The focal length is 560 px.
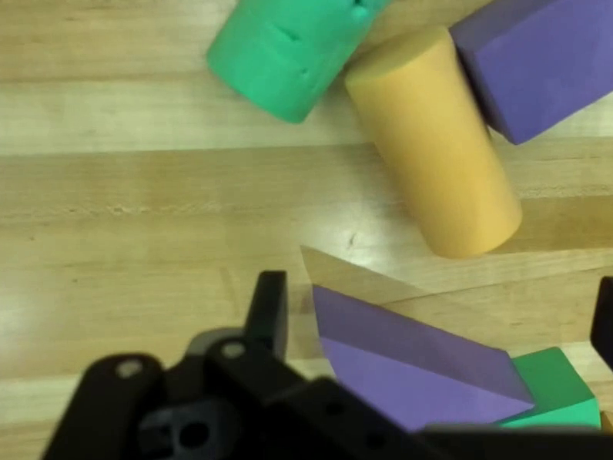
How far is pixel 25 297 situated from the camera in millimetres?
240

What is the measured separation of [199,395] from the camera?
110 mm

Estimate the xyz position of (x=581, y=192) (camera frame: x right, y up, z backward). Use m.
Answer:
(0.117, 0.016, -0.233)

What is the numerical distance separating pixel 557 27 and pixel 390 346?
0.13 m

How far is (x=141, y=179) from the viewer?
0.22 meters

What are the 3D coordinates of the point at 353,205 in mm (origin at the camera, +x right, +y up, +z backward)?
(19, 10, -230)

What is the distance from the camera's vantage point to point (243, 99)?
8.20 inches

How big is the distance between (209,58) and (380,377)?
13.7cm

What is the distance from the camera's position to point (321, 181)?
22.4cm

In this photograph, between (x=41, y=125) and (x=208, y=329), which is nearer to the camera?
(x=41, y=125)

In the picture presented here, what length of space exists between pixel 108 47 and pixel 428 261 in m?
0.15

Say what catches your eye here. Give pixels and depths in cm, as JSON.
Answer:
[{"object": "orange foam cylinder", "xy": [435, 143], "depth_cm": 17.9}, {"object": "purple triangular foam block", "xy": [413, 367], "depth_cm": 22.5}]

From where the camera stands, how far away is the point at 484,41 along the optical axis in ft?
0.55

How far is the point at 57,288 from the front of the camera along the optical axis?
0.24m

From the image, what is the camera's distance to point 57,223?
22.6 cm

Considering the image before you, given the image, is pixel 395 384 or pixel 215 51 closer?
pixel 215 51

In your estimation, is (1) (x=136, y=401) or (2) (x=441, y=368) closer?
(1) (x=136, y=401)

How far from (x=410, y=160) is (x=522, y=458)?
114 mm
